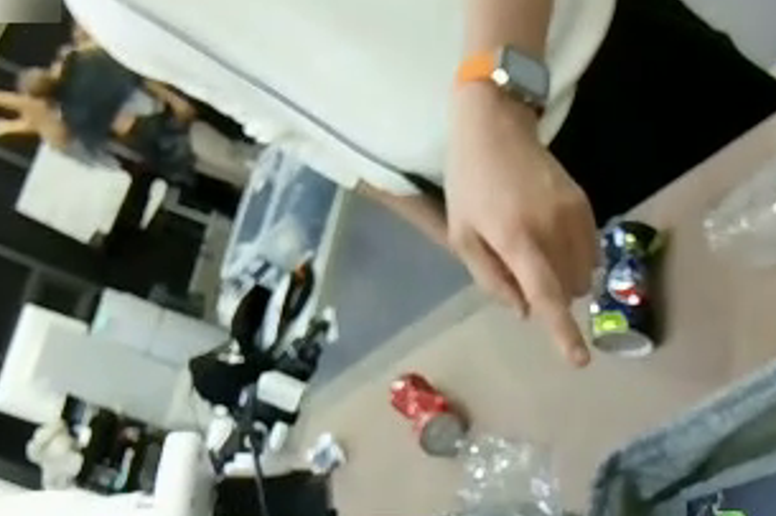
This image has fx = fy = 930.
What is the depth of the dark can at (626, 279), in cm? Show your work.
Actual size ≈ 11.4 cm
Opposite edges: (625, 354), (628, 220)
Size in the image = √((628 - 625)² + (354 - 220)²) = 134 px
Depth = focal length × actual size / size in the image = 930 × 11.4 / 134 = 79.1 cm
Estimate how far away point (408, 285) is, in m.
3.397
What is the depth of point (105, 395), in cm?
453.0
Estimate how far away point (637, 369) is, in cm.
76.7
